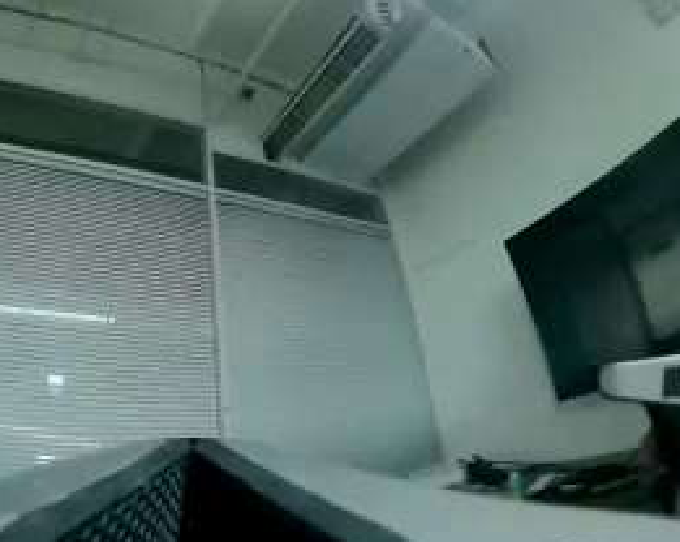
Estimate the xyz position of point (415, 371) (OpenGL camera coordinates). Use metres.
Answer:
(0.440, -0.565, -2.337)

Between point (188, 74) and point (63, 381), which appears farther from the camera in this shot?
point (188, 74)

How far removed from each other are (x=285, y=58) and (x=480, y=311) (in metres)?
1.997

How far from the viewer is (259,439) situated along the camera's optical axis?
1.546 meters

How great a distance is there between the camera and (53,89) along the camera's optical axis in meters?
1.416

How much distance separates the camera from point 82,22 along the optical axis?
1707mm

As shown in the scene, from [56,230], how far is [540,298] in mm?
2050

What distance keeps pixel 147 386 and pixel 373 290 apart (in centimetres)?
141.6

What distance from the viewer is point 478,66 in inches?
77.79

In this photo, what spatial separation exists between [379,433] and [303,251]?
3.288ft

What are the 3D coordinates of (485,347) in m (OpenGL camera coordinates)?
(0.772, -0.398, -2.163)

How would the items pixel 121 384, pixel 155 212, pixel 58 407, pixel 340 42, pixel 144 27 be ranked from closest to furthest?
pixel 58 407
pixel 121 384
pixel 155 212
pixel 340 42
pixel 144 27

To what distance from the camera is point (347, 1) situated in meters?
2.209

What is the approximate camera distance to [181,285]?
1.561 meters

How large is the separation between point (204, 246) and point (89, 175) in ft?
2.040

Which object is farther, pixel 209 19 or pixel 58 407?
pixel 209 19

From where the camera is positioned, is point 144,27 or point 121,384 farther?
point 144,27

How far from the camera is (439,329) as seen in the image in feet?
7.821

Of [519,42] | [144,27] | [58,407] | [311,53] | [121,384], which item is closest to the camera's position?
[58,407]

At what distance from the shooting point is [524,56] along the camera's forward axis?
2.163 metres

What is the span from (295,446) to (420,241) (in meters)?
1.478

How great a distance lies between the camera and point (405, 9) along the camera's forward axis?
1620 mm

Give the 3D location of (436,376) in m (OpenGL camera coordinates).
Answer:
(0.560, -0.593, -2.339)
